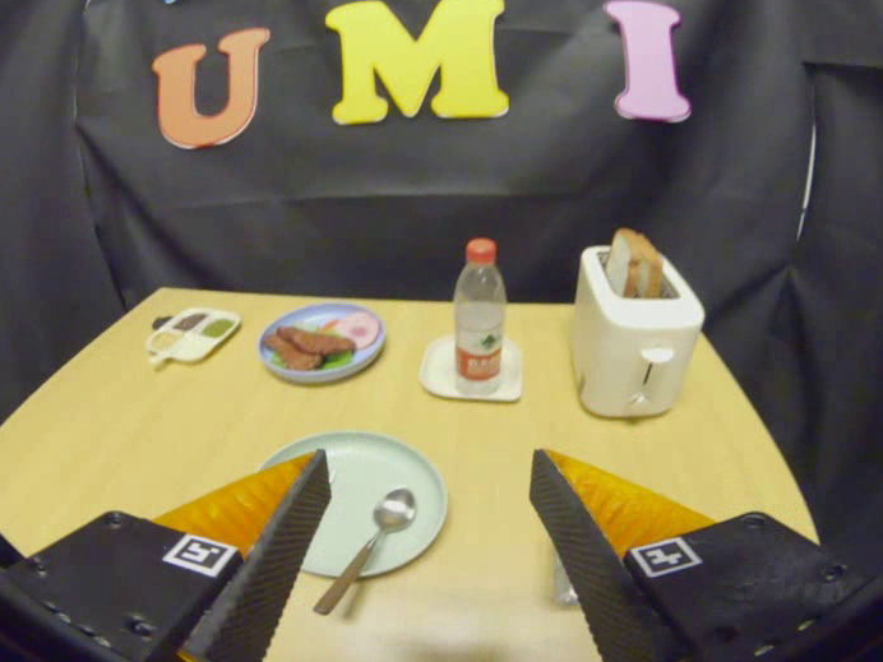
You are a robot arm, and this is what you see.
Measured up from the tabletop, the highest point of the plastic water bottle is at 22.8 cm.
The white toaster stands 16.7 cm high.
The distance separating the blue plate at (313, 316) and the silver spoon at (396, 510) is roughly 45.0 cm.
